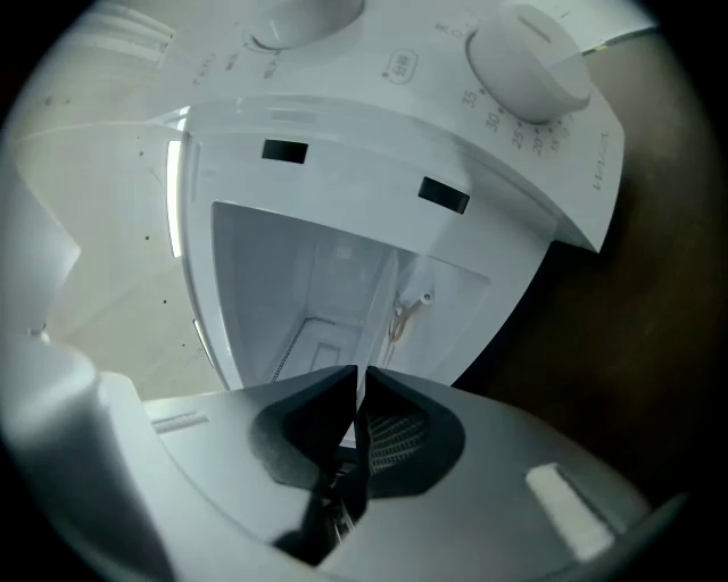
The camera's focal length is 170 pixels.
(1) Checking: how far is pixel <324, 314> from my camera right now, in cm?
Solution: About 44 centimeters.
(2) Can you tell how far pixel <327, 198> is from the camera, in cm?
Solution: It's 8 centimeters away.
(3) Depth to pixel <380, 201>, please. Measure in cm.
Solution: Estimated at 8 centimeters.
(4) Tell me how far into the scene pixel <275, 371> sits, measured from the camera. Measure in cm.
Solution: Its depth is about 28 centimeters.
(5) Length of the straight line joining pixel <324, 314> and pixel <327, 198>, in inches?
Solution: Just about 15 inches.
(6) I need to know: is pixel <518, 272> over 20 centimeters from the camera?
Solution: no
